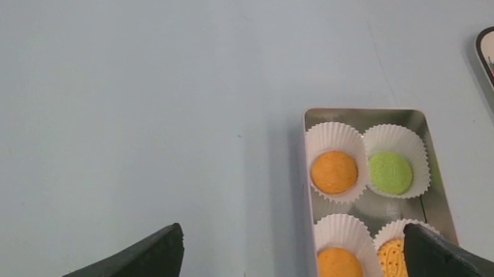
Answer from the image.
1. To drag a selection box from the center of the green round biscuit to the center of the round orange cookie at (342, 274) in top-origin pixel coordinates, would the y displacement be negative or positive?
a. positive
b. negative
a. positive
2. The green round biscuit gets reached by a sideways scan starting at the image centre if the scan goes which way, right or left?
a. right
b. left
a. right
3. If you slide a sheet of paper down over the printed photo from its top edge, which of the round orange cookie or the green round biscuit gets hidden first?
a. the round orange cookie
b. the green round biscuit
b. the green round biscuit
